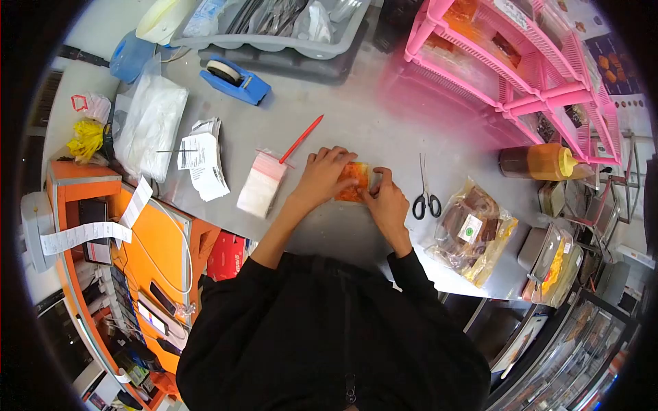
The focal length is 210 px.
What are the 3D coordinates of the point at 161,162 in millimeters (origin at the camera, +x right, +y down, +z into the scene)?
(-452, -111, 374)

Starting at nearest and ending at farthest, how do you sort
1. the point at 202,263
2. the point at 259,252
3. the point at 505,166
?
the point at 259,252 → the point at 505,166 → the point at 202,263

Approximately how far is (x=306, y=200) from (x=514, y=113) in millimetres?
555

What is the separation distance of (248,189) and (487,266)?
2.119 feet

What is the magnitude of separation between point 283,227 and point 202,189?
0.261m

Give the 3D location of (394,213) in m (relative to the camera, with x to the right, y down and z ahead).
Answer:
(0.093, 0.013, 0.367)

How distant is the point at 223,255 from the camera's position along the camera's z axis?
921mm

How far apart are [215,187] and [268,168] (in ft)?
0.465

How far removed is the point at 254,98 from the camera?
1.260ft

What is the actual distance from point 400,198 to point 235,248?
0.856m

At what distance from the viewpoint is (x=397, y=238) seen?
36.3cm

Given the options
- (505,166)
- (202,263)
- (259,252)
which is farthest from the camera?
(202,263)

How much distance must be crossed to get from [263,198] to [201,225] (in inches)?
9.93

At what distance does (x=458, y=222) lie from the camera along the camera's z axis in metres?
0.431

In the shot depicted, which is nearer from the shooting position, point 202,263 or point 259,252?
point 259,252

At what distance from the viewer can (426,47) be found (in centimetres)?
38.6

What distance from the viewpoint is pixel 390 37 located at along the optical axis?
0.428 meters

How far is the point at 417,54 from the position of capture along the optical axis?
345 millimetres

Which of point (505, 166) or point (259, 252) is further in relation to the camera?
point (505, 166)

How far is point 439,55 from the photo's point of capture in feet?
1.280

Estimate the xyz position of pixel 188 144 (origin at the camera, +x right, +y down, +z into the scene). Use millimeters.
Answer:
(-366, -149, 385)

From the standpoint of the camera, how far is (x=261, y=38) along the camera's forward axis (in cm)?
31.1
